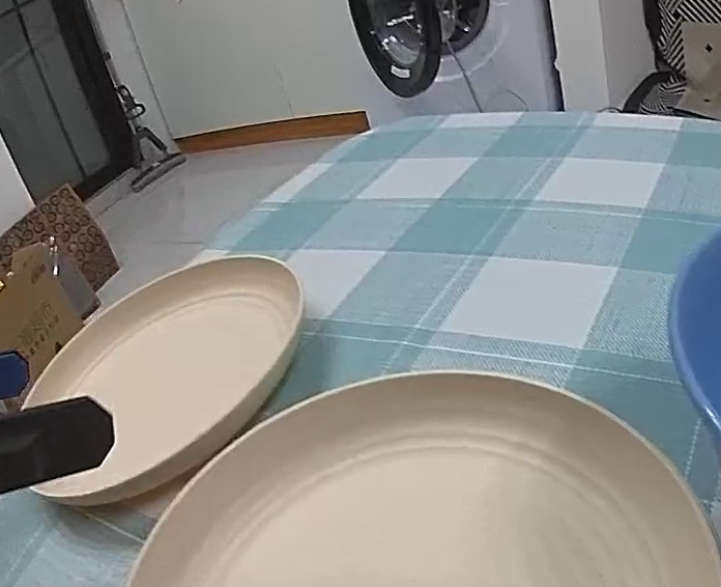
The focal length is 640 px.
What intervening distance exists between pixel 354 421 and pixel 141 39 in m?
2.740

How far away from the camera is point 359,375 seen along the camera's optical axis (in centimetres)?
31.7

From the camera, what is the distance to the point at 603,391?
255 mm

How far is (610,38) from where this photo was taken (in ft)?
4.916

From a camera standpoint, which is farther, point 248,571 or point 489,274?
point 489,274

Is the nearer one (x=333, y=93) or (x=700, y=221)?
(x=700, y=221)

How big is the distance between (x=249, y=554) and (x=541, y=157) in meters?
0.375

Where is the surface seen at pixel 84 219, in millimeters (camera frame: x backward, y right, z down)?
(-1799, -839, -264)

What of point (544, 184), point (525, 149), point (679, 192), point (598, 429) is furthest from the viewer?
point (525, 149)

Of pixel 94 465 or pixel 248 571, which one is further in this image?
pixel 248 571

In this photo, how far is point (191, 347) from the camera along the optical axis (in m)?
0.389

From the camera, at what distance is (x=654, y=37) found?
1766 mm

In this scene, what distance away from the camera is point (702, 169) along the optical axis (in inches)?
16.06

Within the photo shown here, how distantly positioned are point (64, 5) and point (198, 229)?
1332 millimetres

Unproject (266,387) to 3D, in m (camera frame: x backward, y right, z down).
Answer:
(-0.301, -0.045, 0.043)

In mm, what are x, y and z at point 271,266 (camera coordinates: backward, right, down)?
(-392, -55, -18)

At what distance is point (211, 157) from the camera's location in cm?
262.5

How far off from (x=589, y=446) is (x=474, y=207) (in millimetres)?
256

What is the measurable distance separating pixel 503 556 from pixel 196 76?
2.605m

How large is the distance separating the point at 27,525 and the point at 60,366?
118 millimetres

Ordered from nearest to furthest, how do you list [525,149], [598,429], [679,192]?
[598,429], [679,192], [525,149]

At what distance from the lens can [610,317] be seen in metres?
0.296

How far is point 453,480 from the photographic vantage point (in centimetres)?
22.8
